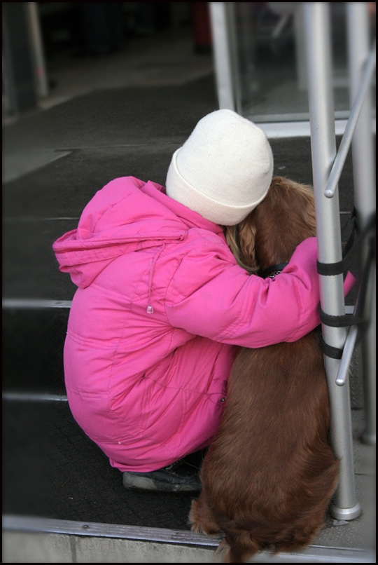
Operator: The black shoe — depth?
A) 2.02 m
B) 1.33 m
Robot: A)
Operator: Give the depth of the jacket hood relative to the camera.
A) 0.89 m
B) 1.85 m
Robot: B)
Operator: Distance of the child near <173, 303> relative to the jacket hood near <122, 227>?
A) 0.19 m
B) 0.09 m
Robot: A)
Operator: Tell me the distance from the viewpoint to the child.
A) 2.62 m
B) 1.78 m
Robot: B)
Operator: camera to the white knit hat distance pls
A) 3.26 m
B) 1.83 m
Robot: B)
